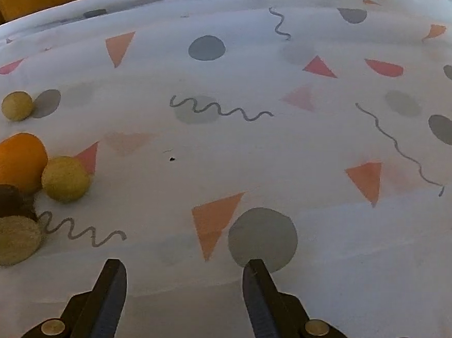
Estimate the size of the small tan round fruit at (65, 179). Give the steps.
True span ≈ 2.5 cm
Endpoints: (55, 200), (76, 159)
Span in the image = √((76 − 55)² + (200 − 159)²) = 46 px
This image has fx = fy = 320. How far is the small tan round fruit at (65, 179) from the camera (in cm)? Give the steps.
Distance from the camera = focal length × true span / span in the image = 320 × 2.5 / 46 = 17.4 cm
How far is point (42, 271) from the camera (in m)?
0.14
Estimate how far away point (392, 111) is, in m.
0.18
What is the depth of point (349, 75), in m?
0.21
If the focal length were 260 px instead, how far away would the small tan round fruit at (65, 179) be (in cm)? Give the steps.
Distance from the camera = focal length × true span / span in the image = 260 × 2.5 / 46 = 14.1 cm
